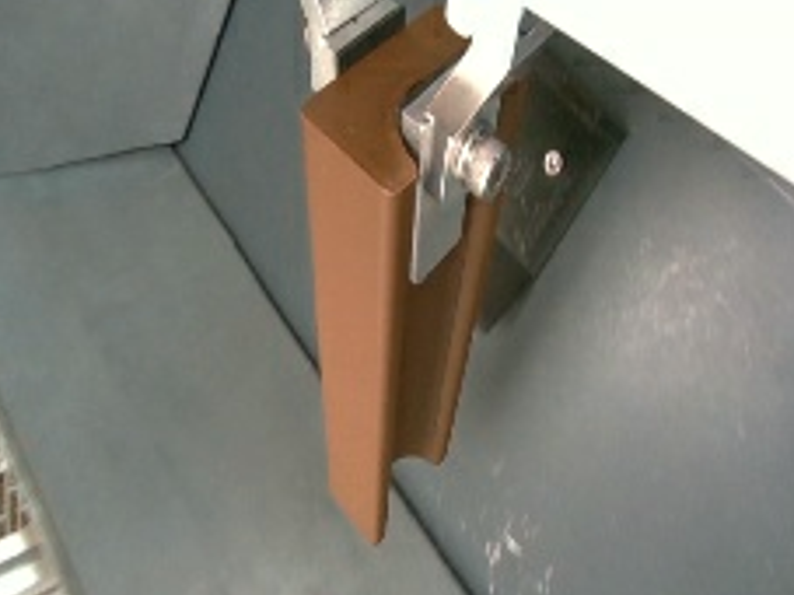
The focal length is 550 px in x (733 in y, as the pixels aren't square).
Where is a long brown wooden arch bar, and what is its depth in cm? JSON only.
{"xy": [393, 348], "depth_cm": 14.1}
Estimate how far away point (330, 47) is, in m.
0.123
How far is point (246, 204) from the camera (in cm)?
45.2
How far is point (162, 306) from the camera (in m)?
0.436
